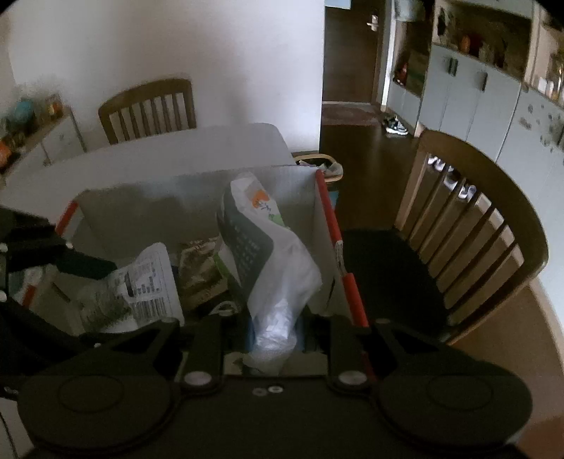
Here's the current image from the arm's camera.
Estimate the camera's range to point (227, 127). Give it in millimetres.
Approx. 523 mm.
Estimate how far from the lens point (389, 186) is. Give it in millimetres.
Approx. 1564 mm.
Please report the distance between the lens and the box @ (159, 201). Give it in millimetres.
Approx. 242 mm.
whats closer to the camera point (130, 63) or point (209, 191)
Point (209, 191).
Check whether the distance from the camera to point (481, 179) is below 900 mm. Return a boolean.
True
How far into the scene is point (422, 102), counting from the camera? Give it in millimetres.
Approx. 1718 mm.
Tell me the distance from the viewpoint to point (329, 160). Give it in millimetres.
Approx. 1196 mm.
